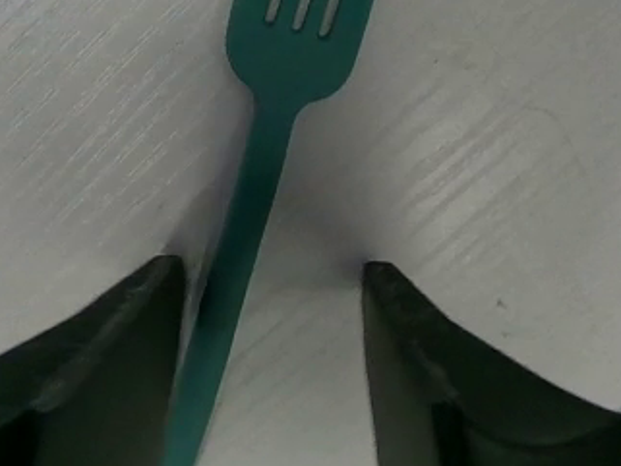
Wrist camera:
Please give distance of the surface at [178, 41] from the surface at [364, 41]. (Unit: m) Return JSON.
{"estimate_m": 0.032}
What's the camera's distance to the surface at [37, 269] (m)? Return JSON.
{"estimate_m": 0.147}
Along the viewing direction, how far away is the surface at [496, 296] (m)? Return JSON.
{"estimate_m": 0.156}
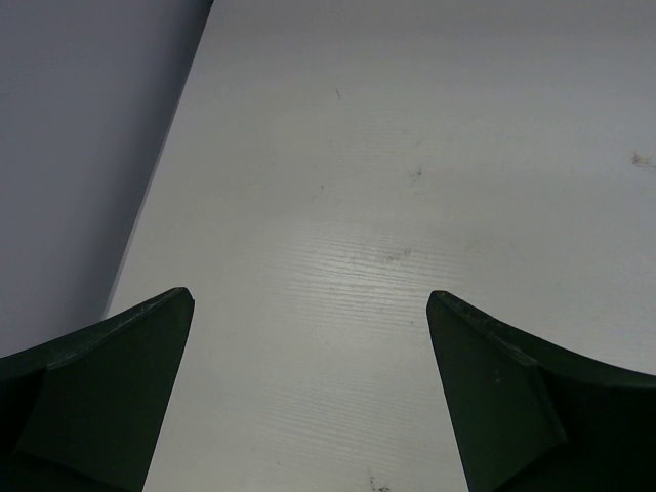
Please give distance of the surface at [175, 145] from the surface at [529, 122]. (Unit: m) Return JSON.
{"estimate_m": 0.376}
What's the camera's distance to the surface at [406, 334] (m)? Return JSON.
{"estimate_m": 0.336}
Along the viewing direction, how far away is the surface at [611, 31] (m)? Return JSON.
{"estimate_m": 0.402}
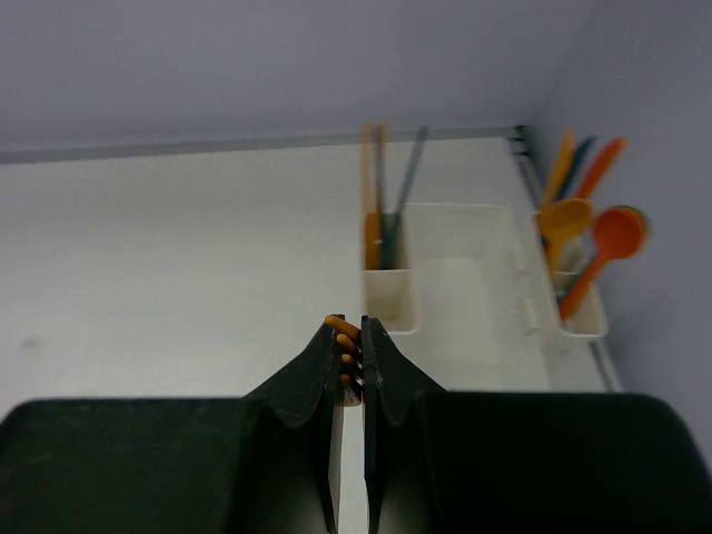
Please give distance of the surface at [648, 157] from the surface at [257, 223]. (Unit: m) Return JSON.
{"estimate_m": 0.442}
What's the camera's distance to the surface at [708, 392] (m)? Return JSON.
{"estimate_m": 0.406}
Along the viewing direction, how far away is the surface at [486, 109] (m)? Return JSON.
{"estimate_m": 0.658}
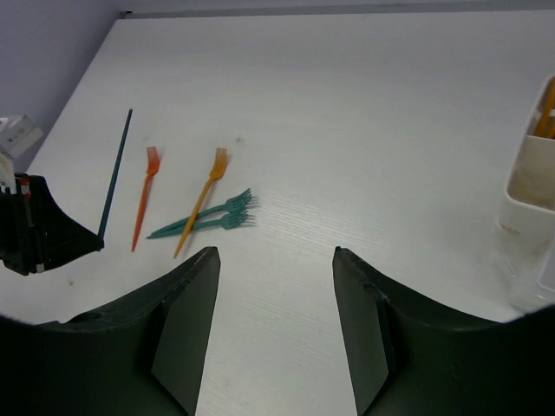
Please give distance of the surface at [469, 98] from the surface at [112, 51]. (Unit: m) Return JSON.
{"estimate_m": 0.733}
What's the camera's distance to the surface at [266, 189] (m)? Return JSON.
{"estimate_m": 0.479}
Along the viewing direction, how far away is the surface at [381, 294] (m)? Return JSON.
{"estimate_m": 0.089}
